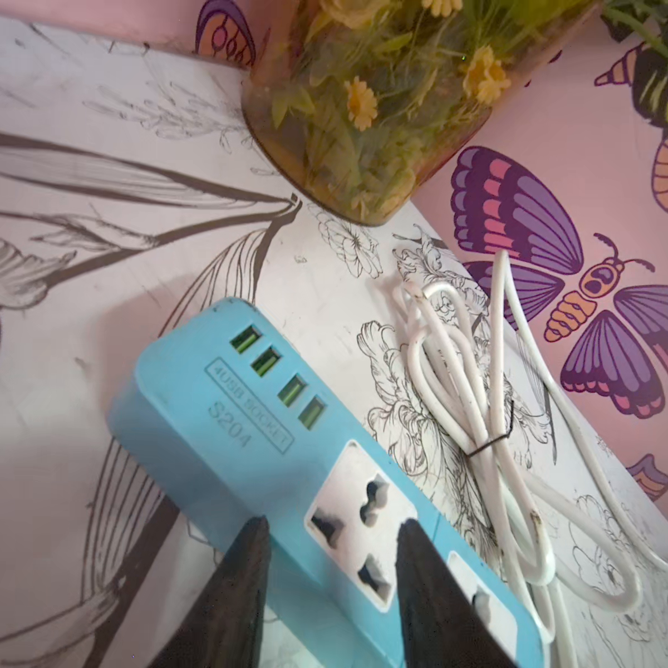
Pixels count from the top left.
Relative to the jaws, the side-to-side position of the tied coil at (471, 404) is 7.5 centimeters to the right.
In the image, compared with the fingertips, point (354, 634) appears lower.
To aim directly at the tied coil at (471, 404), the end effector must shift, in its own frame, down.
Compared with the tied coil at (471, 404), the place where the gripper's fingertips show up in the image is lower.
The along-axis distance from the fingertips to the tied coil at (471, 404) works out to 10.6 centimeters.
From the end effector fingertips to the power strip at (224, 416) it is 4.3 centimeters.
